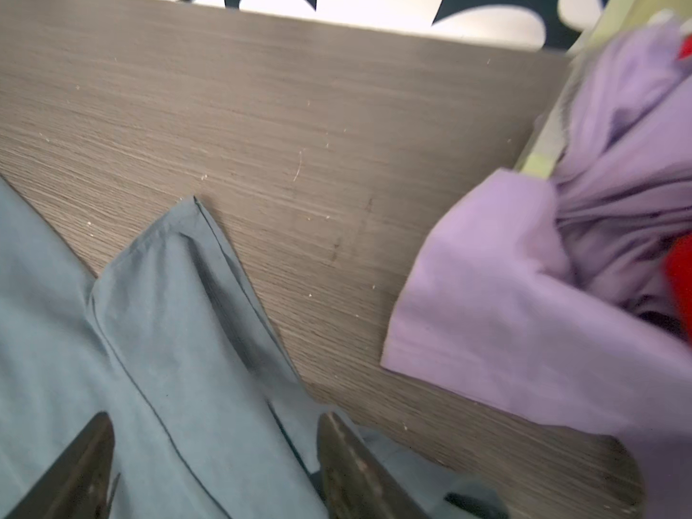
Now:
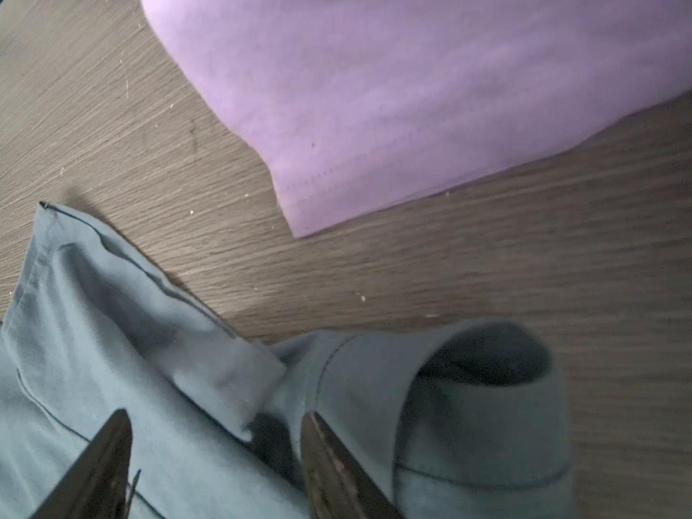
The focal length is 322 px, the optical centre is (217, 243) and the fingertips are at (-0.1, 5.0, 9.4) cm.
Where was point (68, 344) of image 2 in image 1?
[157, 312]
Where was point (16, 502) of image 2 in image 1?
[15, 403]
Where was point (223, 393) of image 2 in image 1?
[311, 435]
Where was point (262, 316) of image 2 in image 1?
[332, 396]
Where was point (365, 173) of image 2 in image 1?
[443, 363]
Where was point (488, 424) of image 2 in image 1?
out of view
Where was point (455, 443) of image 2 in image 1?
out of view
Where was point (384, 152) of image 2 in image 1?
[460, 361]
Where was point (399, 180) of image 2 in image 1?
[458, 379]
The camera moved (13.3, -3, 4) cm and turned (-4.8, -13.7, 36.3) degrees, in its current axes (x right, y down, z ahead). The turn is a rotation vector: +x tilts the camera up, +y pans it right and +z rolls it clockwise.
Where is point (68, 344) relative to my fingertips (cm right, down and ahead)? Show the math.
Same point in image 1: (157, 312)
Lens distortion: small
Without the rotation = (157, 312) rotated by (4.8, 13.7, -36.3) degrees = (273, 284)
Disparity in x = 273 − 68 = 205 px
Pixels from centre = 273 − 217 = 56 px
Depth = (focal length × move right − pixels from centre × move ahead) ÷ disparity = (322 × 13.3 − 56 × 4) ÷ 205 = (4282.6 − 224) ÷ 205 = 4058.6 ÷ 205 = 19.8 cm
Right of the camera ≈ -9.2 cm
Down from the camera ≈ 5.8 cm
From the fingertips = (right, down, depth) − fingertips = (-9.2, 5.8, 19.8) − (-0.1, 5.0, 9.4) = (-9.1, 0.8, 10.4) cm
Between the fingers? no
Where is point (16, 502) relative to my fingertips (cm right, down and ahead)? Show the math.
Same point in image 1: (15, 403)
Lens distortion: small
Without the rotation = (15, 403) rotated by (4.8, 13.7, -36.3) degrees = (218, 418)
Disparity in x = 218 − 16 = 202 px
Pixels from centre = 218 − 217 = 1 px
Depth = (focal length × move right − pixels from centre × move ahead) ÷ disparity = (322 × 13.3 − 1 × 4) ÷ 202 = (4282.6 − 4) ÷ 202 = 4278.6 ÷ 202 = 21.2 cm
Right of the camera ≈ -13.3 cm
Down from the camera ≈ 16.0 cm
From the fingertips = (right, down, depth) − fingertips = (-13.3, 16.0, 21.2) − (-0.1, 5.0, 9.4) = (-13.2, 11.0, 11.8) cm
Between the fingers? no
